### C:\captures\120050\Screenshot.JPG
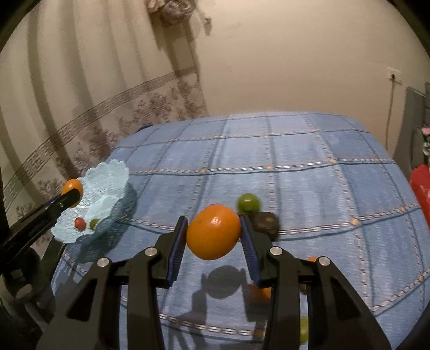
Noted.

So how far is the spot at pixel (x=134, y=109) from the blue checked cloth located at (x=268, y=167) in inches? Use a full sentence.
The spot at pixel (x=134, y=109) and the blue checked cloth located at (x=268, y=167) sit about 24.7 in from each other.

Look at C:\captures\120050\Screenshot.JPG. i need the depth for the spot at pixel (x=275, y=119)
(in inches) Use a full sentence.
In camera coordinates, the spot at pixel (x=275, y=119) has a depth of 17.2 in.

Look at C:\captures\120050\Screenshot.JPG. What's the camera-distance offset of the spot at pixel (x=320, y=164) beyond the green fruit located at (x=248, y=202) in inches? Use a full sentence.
With the green fruit located at (x=248, y=202) set to zero depth, the spot at pixel (x=320, y=164) sits at 1.9 in.

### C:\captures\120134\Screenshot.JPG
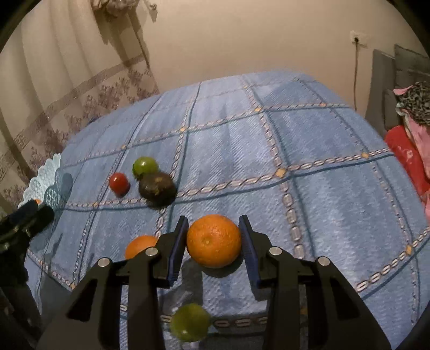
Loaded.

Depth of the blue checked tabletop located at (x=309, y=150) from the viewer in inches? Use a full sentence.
By my estimate, the blue checked tabletop located at (x=309, y=150) is 6.6 in from the camera.

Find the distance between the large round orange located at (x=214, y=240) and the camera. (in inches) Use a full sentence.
The large round orange located at (x=214, y=240) has a depth from the camera of 3.9 in.

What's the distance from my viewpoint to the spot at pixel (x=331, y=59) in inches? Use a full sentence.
The spot at pixel (x=331, y=59) appears at a camera distance of 27.4 in.

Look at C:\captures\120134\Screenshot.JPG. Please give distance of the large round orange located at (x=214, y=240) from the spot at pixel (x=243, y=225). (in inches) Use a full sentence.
The spot at pixel (x=243, y=225) lies at a distance from the large round orange located at (x=214, y=240) of about 0.9 in.

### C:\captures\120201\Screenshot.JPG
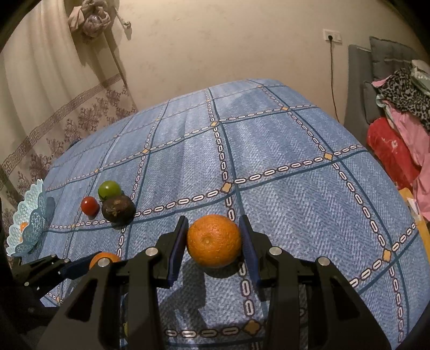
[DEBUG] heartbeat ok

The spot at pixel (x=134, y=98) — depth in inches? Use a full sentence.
The spot at pixel (x=134, y=98) sits 39.5 in from the camera.

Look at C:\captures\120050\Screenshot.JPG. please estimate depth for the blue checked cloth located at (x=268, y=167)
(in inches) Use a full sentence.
The blue checked cloth located at (x=268, y=167) lies at roughly 11.5 in from the camera.

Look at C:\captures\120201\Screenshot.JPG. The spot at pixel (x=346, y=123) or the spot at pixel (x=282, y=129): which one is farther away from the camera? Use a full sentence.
Of the spot at pixel (x=346, y=123) and the spot at pixel (x=282, y=129), the one sitting further away is the spot at pixel (x=346, y=123).

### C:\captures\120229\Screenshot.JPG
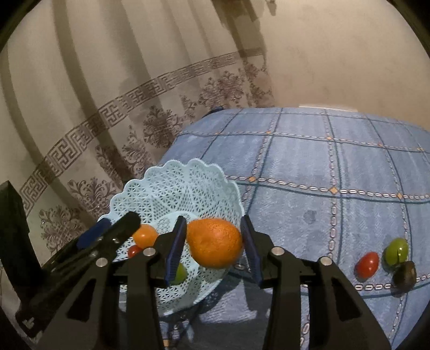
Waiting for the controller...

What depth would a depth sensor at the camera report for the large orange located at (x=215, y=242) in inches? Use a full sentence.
The distance between the lens and the large orange located at (x=215, y=242) is 3.9 in.

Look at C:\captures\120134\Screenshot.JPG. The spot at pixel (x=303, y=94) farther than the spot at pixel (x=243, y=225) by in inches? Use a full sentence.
Relative to the spot at pixel (x=243, y=225), the spot at pixel (x=303, y=94) is further back by 5.7 in.

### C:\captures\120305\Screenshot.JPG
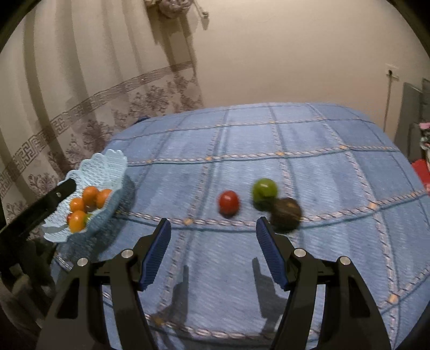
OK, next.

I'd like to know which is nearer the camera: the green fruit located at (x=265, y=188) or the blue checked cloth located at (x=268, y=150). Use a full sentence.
Between the green fruit located at (x=265, y=188) and the blue checked cloth located at (x=268, y=150), the lens is nearest to the green fruit.

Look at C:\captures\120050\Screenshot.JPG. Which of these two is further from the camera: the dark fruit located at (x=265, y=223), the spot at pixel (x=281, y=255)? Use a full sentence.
Between the spot at pixel (x=281, y=255) and the dark fruit located at (x=265, y=223), the one that lies farther from the camera is the dark fruit located at (x=265, y=223).

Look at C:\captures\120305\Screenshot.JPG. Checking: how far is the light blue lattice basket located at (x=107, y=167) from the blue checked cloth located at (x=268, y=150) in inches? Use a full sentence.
Going straight from the light blue lattice basket located at (x=107, y=167) to the blue checked cloth located at (x=268, y=150) covers 12.7 in.

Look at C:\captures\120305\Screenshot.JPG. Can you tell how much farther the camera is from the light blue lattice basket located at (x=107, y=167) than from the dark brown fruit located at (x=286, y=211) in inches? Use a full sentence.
The offset in depth of the light blue lattice basket located at (x=107, y=167) relative to the dark brown fruit located at (x=286, y=211) is 5.3 in.

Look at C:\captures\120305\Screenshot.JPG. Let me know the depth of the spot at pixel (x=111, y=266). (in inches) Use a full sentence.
The camera is separated from the spot at pixel (x=111, y=266) by 2.4 in.

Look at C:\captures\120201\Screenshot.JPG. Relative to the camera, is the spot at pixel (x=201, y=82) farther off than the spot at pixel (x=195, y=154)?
yep

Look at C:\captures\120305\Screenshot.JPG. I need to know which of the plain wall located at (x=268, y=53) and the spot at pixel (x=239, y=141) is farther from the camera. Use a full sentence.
Between the plain wall located at (x=268, y=53) and the spot at pixel (x=239, y=141), the object deeper in the scene is the plain wall located at (x=268, y=53).

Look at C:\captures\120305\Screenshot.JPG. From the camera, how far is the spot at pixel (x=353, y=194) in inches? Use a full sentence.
The distance between the lens and the spot at pixel (x=353, y=194) is 6.6 in.

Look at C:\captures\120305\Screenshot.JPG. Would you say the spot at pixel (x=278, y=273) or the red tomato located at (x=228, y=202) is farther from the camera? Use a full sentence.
Between the spot at pixel (x=278, y=273) and the red tomato located at (x=228, y=202), the object deeper in the scene is the red tomato located at (x=228, y=202).

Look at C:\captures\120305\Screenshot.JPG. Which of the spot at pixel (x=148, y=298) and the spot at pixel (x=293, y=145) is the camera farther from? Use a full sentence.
In terms of distance to the camera, between the spot at pixel (x=148, y=298) and the spot at pixel (x=293, y=145) the larger belongs to the spot at pixel (x=293, y=145).

